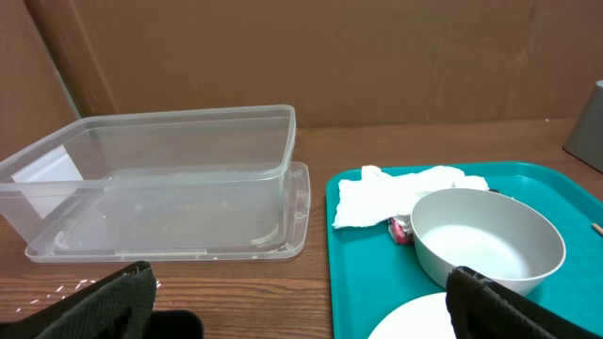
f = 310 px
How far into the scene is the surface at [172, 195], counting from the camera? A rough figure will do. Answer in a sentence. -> The surface at [172, 195] appears at a camera distance of 29 cm.
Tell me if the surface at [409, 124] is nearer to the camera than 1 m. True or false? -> true
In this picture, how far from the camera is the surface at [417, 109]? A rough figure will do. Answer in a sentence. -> The camera is separated from the surface at [417, 109] by 59 cm.
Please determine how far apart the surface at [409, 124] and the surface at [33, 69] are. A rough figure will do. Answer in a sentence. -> Going straight from the surface at [409, 124] to the surface at [33, 69] covers 73 cm.
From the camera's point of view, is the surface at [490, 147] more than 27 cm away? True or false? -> true
